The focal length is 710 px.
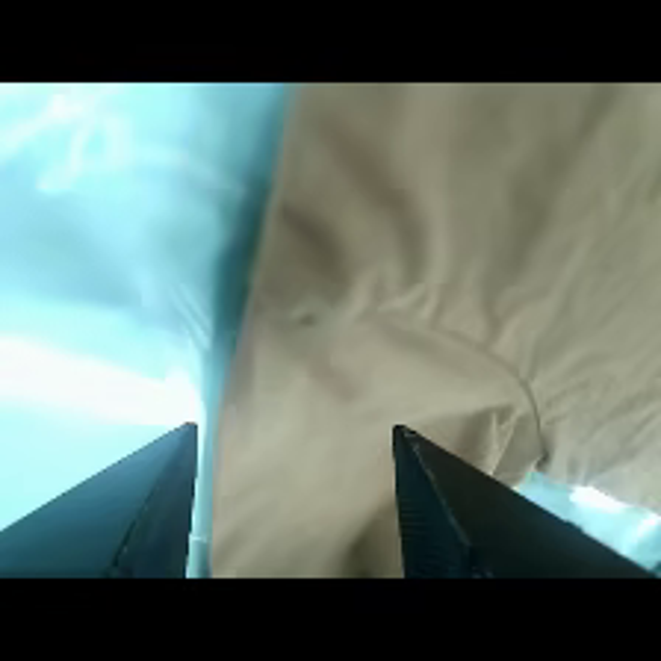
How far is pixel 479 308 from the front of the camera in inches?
10.16

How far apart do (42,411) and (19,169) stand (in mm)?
67

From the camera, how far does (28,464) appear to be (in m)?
0.191

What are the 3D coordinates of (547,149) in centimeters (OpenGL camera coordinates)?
(7.5, 6.1, -22.4)

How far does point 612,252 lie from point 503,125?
0.341ft

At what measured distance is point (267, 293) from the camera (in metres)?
0.197

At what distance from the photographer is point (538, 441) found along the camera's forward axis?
1.180ft

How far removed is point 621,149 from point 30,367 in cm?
20.3

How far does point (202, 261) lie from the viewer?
7.01 inches

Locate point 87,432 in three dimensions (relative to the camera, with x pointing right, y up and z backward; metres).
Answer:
(-0.061, -0.025, -0.194)

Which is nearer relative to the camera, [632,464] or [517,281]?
[517,281]

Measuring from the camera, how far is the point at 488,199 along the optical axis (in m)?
0.223

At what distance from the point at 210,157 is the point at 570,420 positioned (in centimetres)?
27.0

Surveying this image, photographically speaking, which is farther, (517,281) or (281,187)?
(517,281)

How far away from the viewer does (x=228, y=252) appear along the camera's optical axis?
18.1 centimetres

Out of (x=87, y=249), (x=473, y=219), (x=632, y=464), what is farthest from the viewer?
(x=632, y=464)

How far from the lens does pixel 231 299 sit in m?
0.192

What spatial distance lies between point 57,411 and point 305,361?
0.252 feet

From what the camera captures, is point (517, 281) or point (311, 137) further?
point (517, 281)

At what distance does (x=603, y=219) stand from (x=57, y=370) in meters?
0.202

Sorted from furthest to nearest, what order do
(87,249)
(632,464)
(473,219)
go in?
(632,464) → (473,219) → (87,249)

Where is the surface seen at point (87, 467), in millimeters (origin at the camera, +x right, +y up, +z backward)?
(-63, -36, -203)

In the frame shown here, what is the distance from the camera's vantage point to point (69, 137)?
14.2 cm
